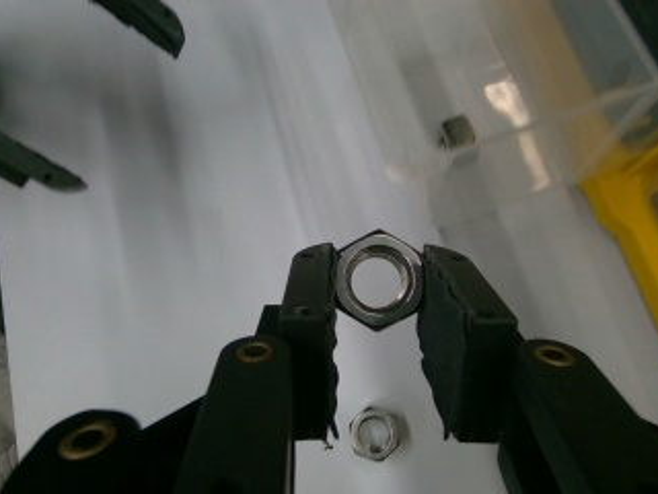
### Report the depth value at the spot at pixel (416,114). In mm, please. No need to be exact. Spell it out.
Two hundred forty-five millimetres

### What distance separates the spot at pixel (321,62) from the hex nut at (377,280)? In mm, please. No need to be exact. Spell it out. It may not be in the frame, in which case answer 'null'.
One hundred thirty-four millimetres

